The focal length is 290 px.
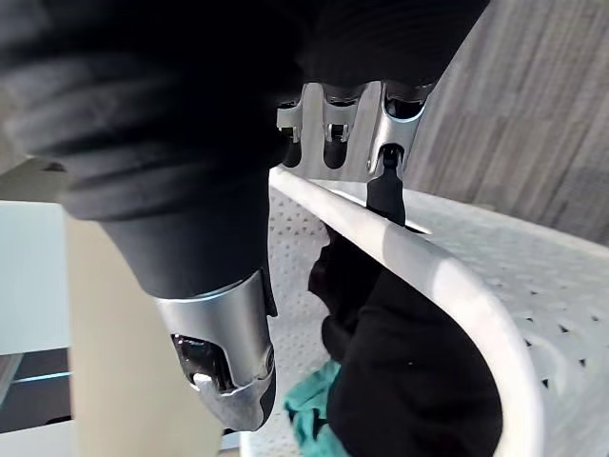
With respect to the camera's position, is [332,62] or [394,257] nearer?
[332,62]

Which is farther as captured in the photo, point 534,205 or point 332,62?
point 534,205

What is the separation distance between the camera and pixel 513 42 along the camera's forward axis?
55.8 cm

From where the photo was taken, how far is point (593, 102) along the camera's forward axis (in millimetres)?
452

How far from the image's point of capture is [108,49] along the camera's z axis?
4.0cm

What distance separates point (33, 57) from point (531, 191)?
0.69 metres

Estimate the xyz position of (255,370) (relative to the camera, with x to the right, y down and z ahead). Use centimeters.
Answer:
(-1.1, 3.4, 7.5)

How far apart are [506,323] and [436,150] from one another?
0.75 meters

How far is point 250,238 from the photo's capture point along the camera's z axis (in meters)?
0.06

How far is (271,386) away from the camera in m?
0.09

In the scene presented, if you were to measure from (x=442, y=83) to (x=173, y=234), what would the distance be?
842 millimetres

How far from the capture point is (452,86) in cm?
68.1

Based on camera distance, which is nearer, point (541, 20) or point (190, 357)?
point (190, 357)

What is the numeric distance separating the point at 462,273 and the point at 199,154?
78 mm

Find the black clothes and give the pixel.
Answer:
[409, 382]

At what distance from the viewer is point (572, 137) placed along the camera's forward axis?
0.48 meters

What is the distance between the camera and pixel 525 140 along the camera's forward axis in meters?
0.54

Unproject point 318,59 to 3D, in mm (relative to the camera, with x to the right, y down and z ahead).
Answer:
(5, -39, 63)
